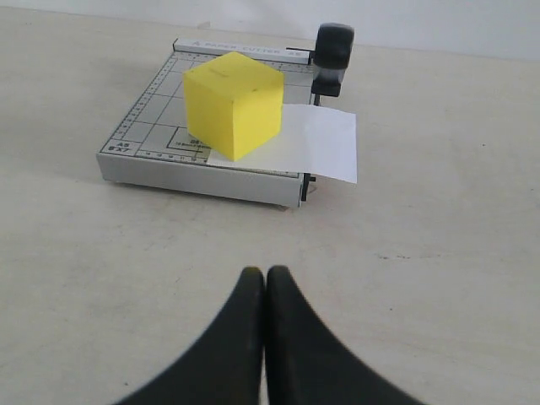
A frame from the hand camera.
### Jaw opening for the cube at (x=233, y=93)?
3.3 inches

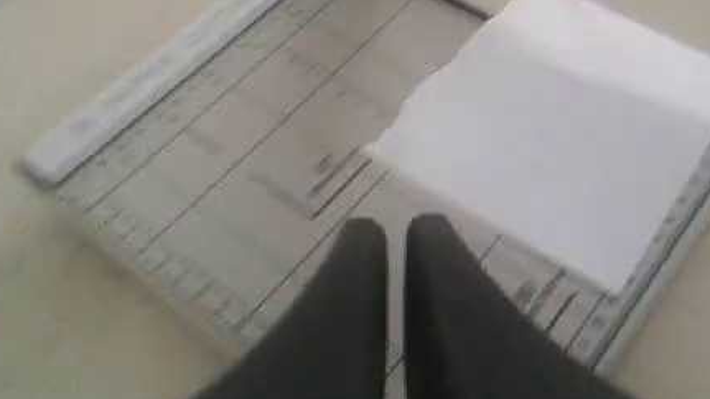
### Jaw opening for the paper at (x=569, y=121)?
4.1 inches

